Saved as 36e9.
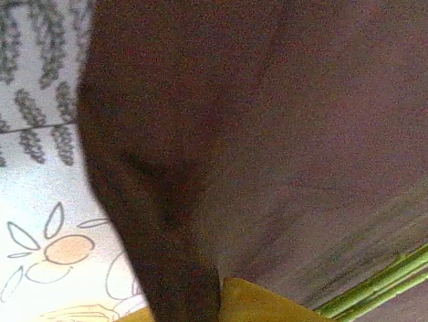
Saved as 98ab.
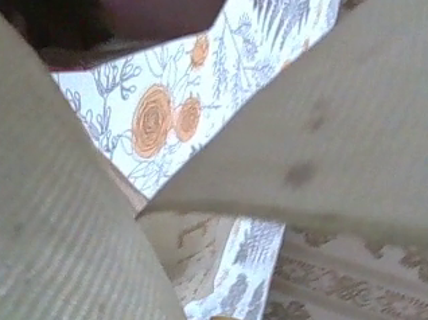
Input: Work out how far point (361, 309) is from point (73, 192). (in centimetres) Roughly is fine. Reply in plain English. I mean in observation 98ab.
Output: Somewhere around 63 cm.
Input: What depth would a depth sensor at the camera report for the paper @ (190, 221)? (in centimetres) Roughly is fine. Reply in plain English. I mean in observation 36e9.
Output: Maybe 9 cm.
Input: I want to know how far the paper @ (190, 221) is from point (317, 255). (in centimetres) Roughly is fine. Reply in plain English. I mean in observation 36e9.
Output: Somewhere around 8 cm.
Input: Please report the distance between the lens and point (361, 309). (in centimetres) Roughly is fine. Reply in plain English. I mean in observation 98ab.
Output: 64 cm, roughly.
